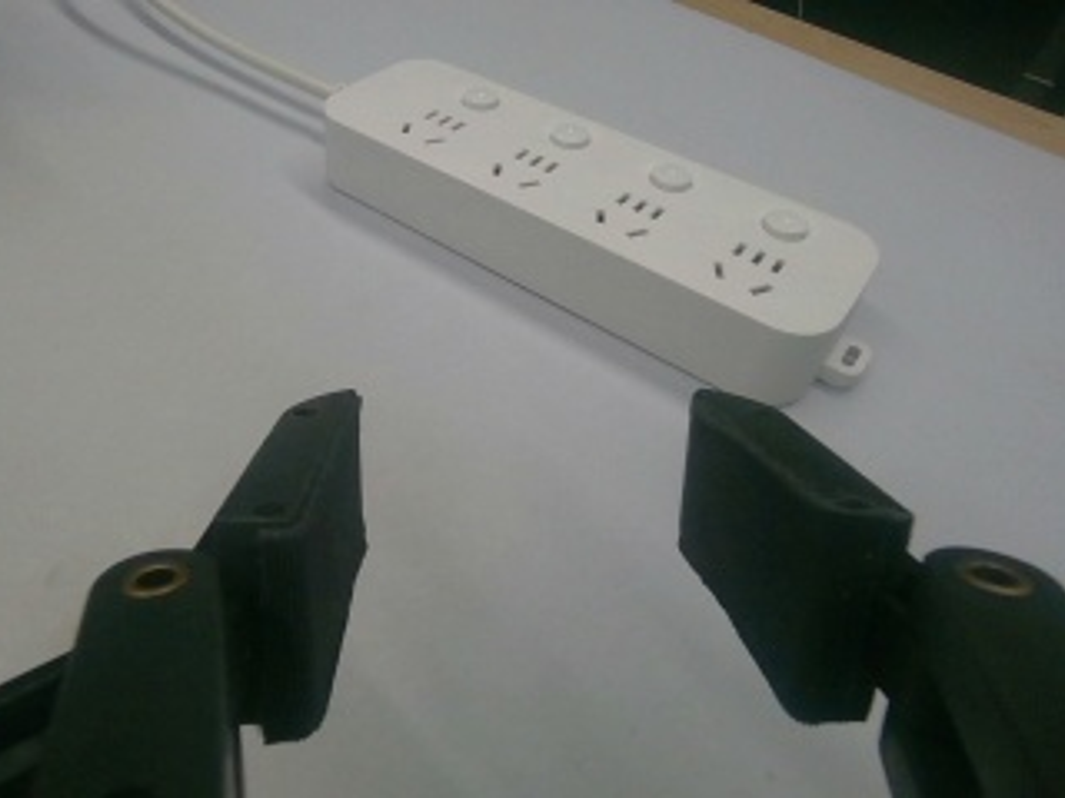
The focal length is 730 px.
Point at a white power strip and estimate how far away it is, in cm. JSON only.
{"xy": [717, 274], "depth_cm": 21.9}
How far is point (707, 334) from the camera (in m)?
0.216
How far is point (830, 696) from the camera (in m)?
0.076
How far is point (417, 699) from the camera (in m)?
0.160
